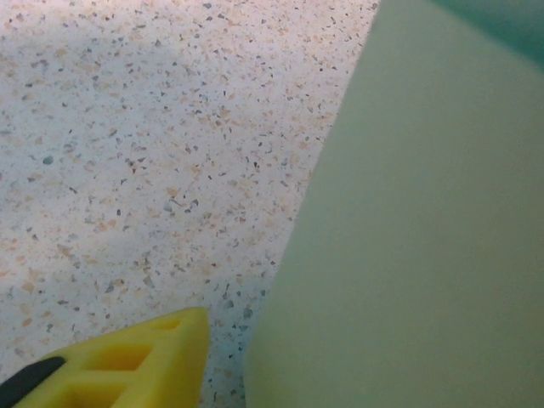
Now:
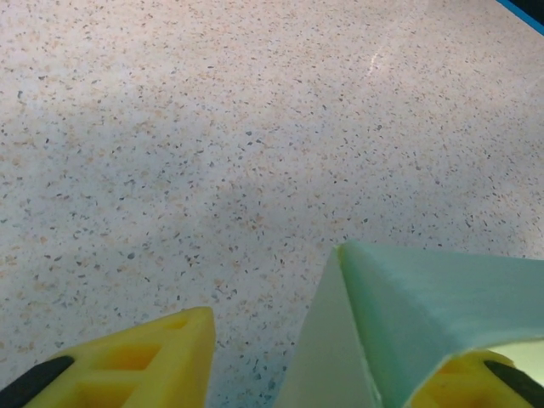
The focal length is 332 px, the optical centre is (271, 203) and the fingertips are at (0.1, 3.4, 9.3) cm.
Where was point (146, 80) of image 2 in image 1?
out of view
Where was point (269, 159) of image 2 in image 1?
[236, 39]
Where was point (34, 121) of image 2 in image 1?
out of view
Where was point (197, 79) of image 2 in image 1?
out of view
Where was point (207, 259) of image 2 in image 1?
[157, 163]
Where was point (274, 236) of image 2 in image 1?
[244, 134]
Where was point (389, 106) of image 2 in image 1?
out of view
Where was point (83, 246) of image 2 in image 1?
out of view
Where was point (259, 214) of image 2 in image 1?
[225, 107]
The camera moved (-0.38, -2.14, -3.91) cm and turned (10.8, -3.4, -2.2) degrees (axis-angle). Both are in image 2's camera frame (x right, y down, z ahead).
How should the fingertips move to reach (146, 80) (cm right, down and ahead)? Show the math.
Same point in image 1: out of view, so can't triangulate
Depth by eye: about 22.8 cm
Right of the camera = (x - centre x) * depth / focal length = (146 - 271) * 22.8 / 332 = -8.6 cm
Down from the camera = (y - centre y) * depth / focal length = (80 - 203) * 22.8 / 332 = -8.4 cm
Offset = (right, down, depth) - fingertips = (-8.6, -8.4, 22.8) - (0.1, 3.4, 9.3) = (-8.7, -11.8, 13.5) cm
Would closing now pinch that exact spot? no
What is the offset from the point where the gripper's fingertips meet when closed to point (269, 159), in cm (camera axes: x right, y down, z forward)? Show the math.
Same point in image 1: (236, 39)
Lens distortion: small
With the camera's turn undone = (236, 39) rotated by (-10.8, 3.4, 2.2) degrees = (262, 111)
Disparity in y = 111 - 159 = -48 px
Pixels from centre = 111 - 203 = -92 px
Depth = (focal length * move down - pixels from centre * move ahead) / disparity = (332 * (-2.14) - (-92) * (-3.91)) / (-48) = (-710.48 - 359.72) / (-48) = -1070.2 / (-48) = 22.3 cm
Right of the camera = (x - centre x) * depth / focal length = (269 - 271) * 22.3 / 332 = -0.1 cm
Down from the camera = (y - centre y) * depth / focal length = (159 - 203) * 22.3 / 332 = -3.0 cm
Offset = (right, down, depth) - fingertips = (-0.1, -3.0, 22.3) - (0.1, 3.4, 9.3) = (-0.2, -6.4, 13.0) cm
Would closing now pinch that exact spot? no
